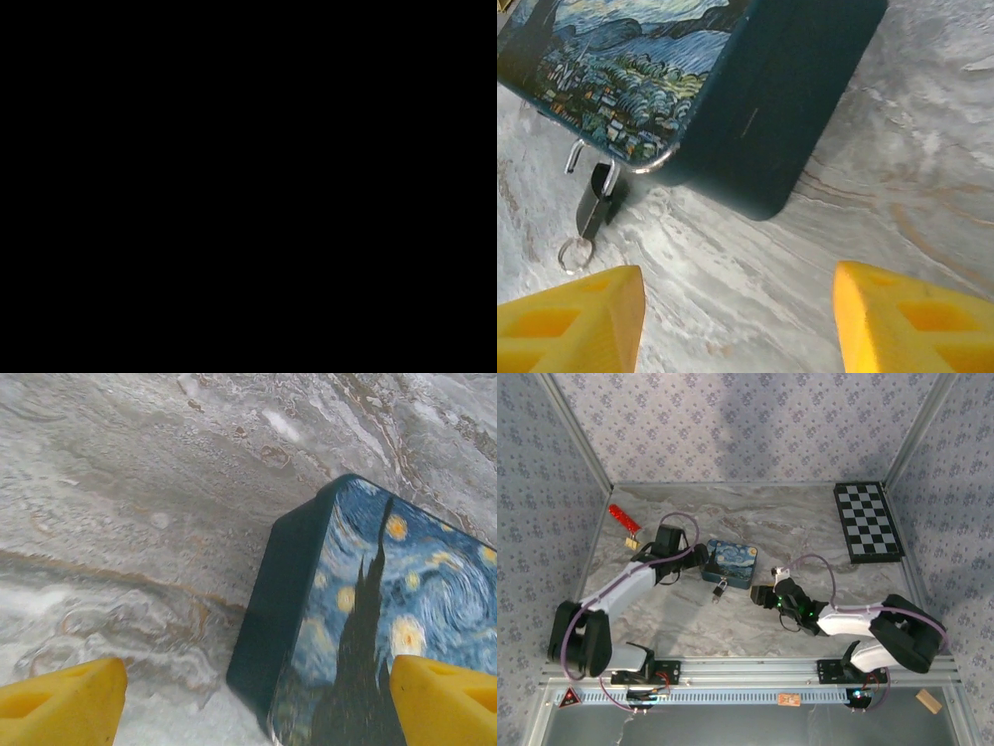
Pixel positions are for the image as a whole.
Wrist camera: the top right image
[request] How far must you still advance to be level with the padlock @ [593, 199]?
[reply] 0.102 meters
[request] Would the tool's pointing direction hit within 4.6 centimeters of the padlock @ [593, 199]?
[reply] no
